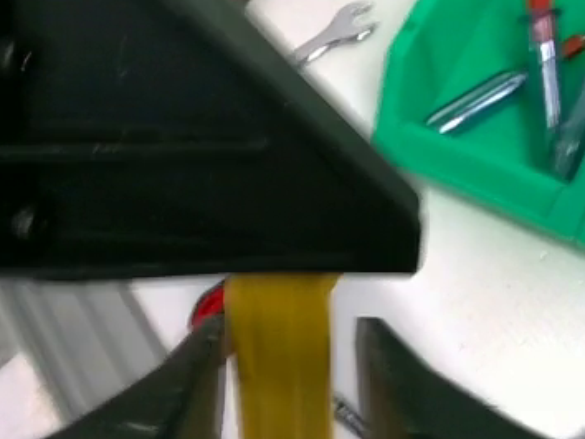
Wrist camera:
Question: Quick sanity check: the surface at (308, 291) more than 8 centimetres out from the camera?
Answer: Yes.

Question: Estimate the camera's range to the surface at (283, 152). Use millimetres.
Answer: 121 millimetres.

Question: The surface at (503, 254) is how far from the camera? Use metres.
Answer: 0.36 metres.

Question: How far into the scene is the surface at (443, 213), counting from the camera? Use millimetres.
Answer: 377 millimetres.

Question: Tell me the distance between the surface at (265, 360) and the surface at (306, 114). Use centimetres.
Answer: 6 centimetres.

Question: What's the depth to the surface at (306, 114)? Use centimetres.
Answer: 12 centimetres.

